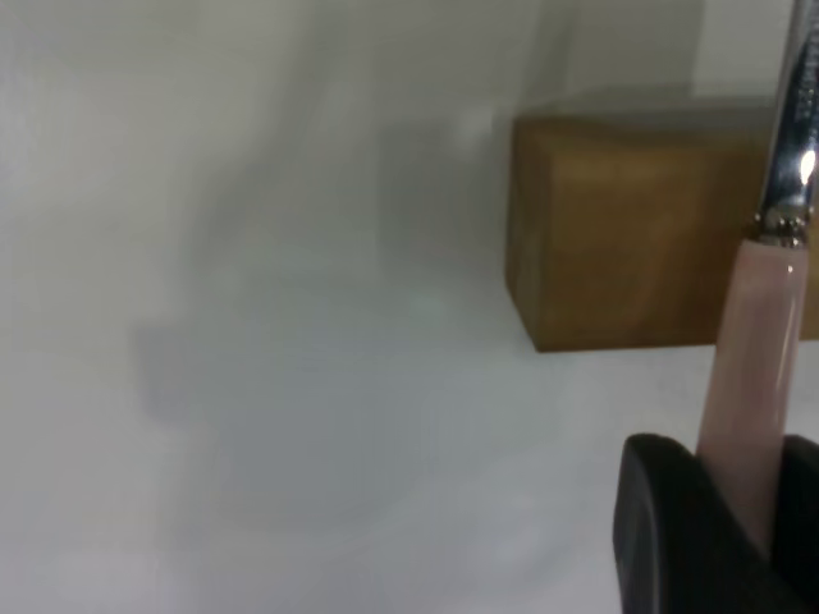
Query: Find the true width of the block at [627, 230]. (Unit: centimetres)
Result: 4.1 cm
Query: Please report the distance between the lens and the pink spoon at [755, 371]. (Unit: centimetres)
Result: 10.9 cm
